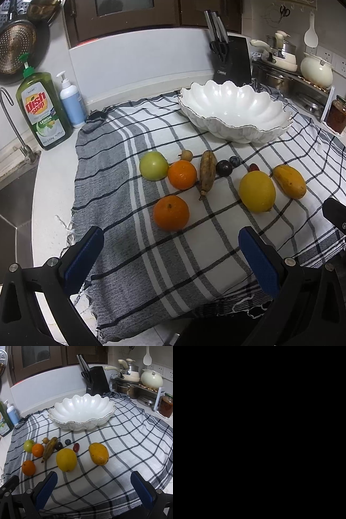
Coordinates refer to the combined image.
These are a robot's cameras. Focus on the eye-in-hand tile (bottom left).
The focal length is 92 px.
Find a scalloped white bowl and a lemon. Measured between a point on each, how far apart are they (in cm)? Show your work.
Scalloped white bowl: at (82, 409), depth ≈ 44.5 cm
Lemon: at (66, 459), depth ≈ 20.6 cm
Gap in the image plane ≈ 21.5 cm
Depth gap = 44.5 - 20.6 = 23.9 cm
Straight-line distance = sqrt(gap in the image plane^2 + depth gap^2) = sqrt(21.5^2 + 23.9^2) = 32.1 cm
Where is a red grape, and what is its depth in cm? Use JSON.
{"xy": [76, 447], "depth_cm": 27.4}
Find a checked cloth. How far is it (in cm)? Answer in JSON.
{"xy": [122, 447], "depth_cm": 28.5}
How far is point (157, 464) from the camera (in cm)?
23.3
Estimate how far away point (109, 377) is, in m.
0.560
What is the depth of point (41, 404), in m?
0.494
